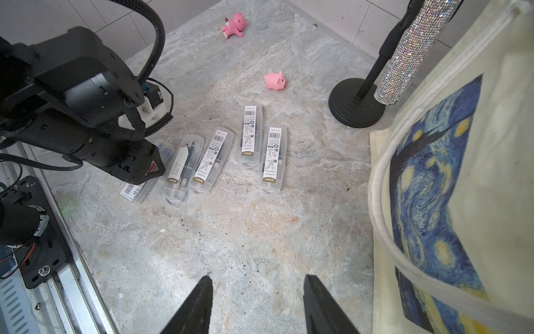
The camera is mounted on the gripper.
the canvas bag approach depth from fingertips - 7.3 cm
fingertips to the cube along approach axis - not in frame
